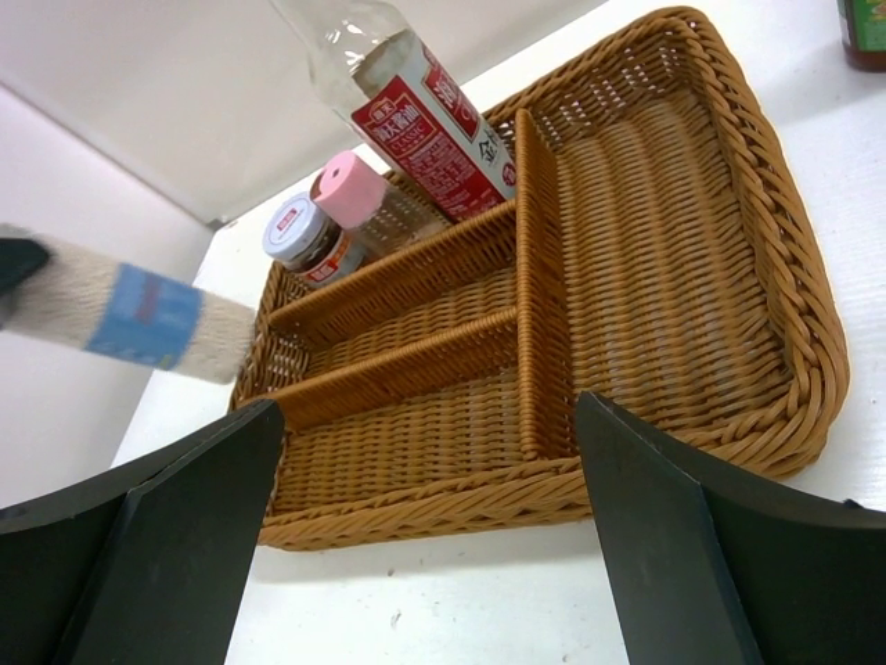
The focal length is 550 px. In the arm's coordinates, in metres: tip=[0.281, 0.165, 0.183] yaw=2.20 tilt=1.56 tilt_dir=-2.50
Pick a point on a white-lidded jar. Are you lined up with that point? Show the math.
White-lidded jar: at (302, 238)
Going straight down, the gripper lands at: (648, 549)
Offset right in the image ≈ -0.172 m
Offset up in the image ≈ 0.243 m
Image right, in the arm's axes = (cos(yaw), sin(yaw)) = (cos(2.20), sin(2.20)) = (-0.589, 0.808)
Image up, in the arm's axes = (-sin(yaw), cos(yaw)) = (-0.808, -0.589)
Move = offset right * image right + offset up * image up = -0.172 * (-0.589, 0.808) + 0.243 * (-0.808, -0.589) = (-0.095, -0.282) m
Goal = tip + move = (0.281, 0.165) + (-0.095, -0.282) = (0.186, -0.117) m
Length of the move = sqrt((-0.095)^2 + (-0.282)^2) = 0.298 m
Lined up (within 0.02 m)? 0.298 >= 0.02, so no
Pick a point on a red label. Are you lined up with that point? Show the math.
Red label: at (398, 123)
Going straight down, the gripper lands at: (648, 549)
Offset right in the image ≈ -0.036 m
Offset up in the image ≈ 0.204 m
Image right, in the arm's axes = (cos(yaw), sin(yaw)) = (cos(2.20), sin(2.20)) = (-0.589, 0.808)
Image up, in the arm's axes = (-sin(yaw), cos(yaw)) = (-0.808, -0.589)
Move = offset right * image right + offset up * image up = -0.036 * (-0.589, 0.808) + 0.204 * (-0.808, -0.589) = (-0.144, -0.149) m
Goal = tip + move = (0.281, 0.165) + (-0.144, -0.149) = (0.137, 0.016) m
Length of the move = sqrt((-0.144)^2 + (-0.149)^2) = 0.207 m
Lined up (within 0.02 m)? 0.207 >= 0.02, so no
